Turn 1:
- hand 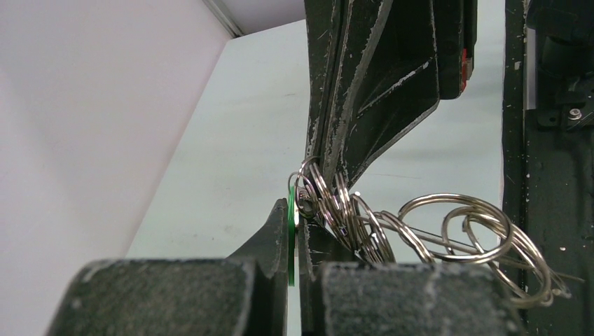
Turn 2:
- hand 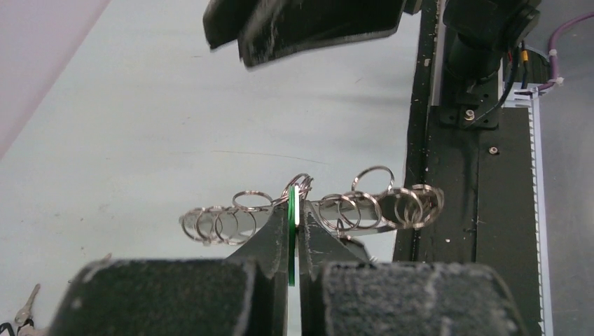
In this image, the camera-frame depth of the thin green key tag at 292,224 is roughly 0.108 m.
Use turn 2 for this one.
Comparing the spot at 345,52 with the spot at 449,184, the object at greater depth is the spot at 345,52.
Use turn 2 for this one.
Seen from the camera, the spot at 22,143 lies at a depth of 0.556 m.
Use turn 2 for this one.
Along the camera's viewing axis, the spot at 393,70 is 0.459 m out.
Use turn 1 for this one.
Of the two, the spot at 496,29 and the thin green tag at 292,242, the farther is the spot at 496,29.
